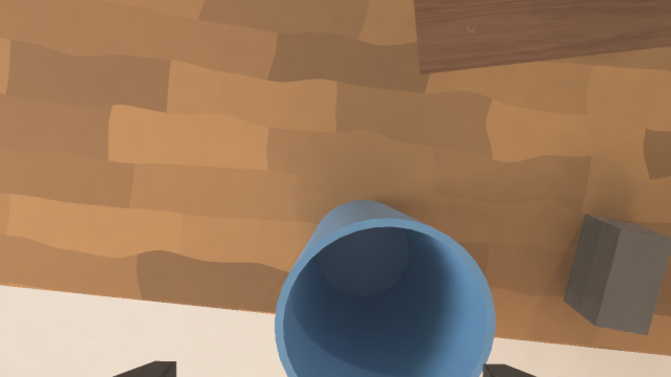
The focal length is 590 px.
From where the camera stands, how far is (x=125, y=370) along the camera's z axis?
3.903ft

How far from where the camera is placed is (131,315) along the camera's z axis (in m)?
1.17

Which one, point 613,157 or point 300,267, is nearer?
point 300,267

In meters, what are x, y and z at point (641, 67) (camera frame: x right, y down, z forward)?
(0.159, -0.063, 0.307)

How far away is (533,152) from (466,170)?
3.7cm

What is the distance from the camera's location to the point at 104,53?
0.30m

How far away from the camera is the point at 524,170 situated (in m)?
0.31

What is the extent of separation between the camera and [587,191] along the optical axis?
31.5 centimetres

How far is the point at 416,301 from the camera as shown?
0.923ft

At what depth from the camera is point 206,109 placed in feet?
0.99

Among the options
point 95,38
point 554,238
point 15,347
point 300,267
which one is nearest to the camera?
point 300,267

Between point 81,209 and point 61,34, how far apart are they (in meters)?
0.09

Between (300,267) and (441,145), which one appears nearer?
(300,267)

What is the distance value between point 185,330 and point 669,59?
1056mm

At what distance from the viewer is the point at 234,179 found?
30.9 centimetres

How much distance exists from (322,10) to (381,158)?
0.08 meters

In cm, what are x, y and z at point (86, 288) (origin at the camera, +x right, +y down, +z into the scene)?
(-13.3, 5.4, 31.5)
